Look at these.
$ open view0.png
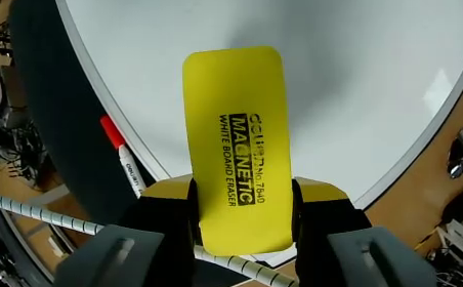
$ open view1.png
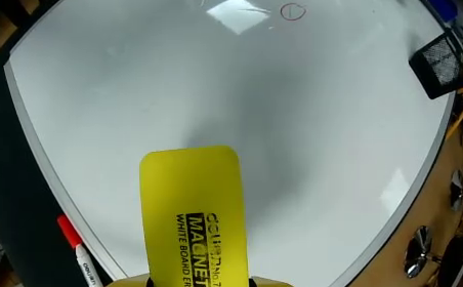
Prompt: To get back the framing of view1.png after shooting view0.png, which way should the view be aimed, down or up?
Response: Up.

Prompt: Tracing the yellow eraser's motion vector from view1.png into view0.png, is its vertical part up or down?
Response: Up.

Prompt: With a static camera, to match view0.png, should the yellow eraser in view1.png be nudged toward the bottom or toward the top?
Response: Toward the top.

